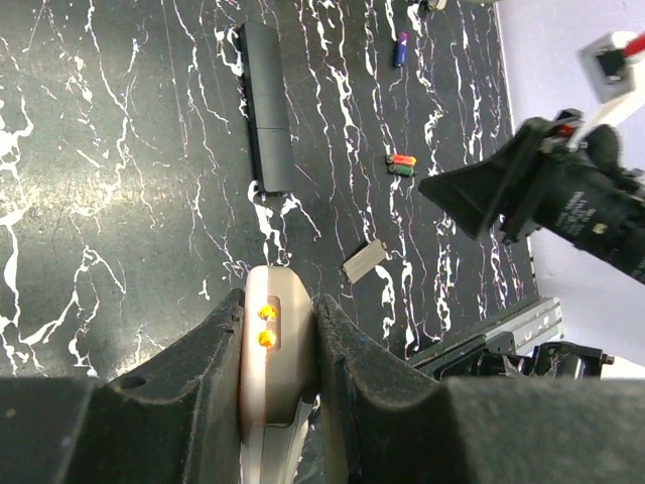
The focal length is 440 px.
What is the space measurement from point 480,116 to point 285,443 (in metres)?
0.652

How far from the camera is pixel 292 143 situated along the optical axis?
412 millimetres

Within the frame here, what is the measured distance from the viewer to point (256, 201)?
378mm

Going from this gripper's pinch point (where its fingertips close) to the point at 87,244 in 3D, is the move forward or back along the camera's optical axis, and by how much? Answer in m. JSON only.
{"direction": "forward", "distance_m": 0.131}

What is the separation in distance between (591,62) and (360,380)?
30.9 cm

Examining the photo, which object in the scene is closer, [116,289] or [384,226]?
[116,289]

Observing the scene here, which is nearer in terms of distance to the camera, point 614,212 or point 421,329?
point 614,212

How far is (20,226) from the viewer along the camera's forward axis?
0.254 metres

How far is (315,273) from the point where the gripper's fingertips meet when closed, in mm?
271

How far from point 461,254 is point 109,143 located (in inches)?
18.20

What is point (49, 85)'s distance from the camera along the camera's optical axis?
0.271 metres

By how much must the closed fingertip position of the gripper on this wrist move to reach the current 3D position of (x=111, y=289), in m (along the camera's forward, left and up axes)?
(0.140, 0.131, -0.014)

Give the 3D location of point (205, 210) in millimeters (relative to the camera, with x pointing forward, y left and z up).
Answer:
(343, 94, 25)

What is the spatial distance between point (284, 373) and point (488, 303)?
1.936 ft

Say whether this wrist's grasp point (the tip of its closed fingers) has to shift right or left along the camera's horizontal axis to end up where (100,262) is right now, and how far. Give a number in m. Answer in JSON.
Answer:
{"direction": "left", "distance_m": 0.137}

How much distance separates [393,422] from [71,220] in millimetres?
288

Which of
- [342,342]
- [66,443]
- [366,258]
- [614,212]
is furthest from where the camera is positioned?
[366,258]

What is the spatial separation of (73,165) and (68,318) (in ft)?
0.330

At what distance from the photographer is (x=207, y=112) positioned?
0.351m

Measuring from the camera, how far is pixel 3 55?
254 millimetres

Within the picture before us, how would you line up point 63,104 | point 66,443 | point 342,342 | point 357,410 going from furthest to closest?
point 63,104, point 342,342, point 357,410, point 66,443

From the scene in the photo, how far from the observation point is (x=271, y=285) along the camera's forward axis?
4.95 inches

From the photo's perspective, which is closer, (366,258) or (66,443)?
(66,443)

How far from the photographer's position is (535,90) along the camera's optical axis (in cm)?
78.1

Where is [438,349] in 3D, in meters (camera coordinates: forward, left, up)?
(0.546, -0.142, -0.132)

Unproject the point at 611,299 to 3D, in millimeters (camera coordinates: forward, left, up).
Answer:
(743, -470, -95)

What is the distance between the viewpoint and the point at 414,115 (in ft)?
1.815
